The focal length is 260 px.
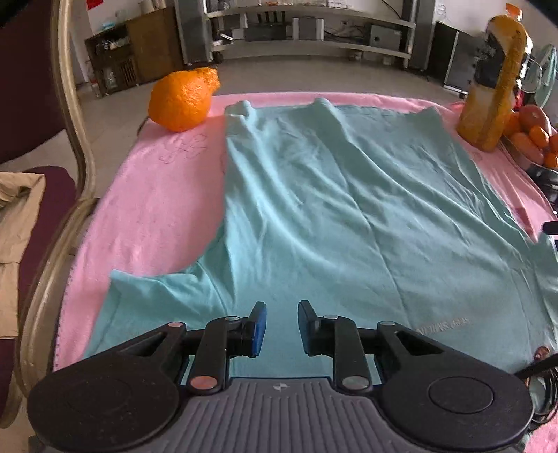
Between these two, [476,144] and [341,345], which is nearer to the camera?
[341,345]

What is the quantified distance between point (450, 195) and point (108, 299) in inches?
14.83

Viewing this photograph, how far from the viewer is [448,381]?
0.05m

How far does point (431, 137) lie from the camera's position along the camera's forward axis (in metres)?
0.33

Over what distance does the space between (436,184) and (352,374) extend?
11.37 inches

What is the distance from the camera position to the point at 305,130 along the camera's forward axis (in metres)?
0.33

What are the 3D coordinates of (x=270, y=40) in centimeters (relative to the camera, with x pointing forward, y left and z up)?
(153.9, 8.4, 158.1)

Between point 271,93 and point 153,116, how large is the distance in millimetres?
208

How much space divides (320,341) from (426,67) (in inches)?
99.75

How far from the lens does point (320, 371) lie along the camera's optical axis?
6.29 inches

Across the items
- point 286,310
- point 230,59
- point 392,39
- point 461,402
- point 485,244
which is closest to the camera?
point 461,402

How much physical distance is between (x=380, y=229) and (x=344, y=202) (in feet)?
0.15

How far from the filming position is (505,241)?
0.710 feet

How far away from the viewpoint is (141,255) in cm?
22.0

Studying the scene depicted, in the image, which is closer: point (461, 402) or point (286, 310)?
point (461, 402)

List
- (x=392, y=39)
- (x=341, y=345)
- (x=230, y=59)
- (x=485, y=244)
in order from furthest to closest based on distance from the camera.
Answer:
1. (x=230, y=59)
2. (x=392, y=39)
3. (x=485, y=244)
4. (x=341, y=345)

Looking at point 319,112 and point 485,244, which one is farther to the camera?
point 319,112

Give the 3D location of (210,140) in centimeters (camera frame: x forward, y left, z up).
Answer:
(32.6, 9.7, 14.4)

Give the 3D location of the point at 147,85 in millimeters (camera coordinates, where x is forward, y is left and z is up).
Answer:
(1603, 1092, 1305)

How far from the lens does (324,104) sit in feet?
1.13

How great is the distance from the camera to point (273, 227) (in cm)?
22.9

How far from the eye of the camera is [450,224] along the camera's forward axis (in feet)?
0.77

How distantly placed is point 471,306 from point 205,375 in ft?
0.73
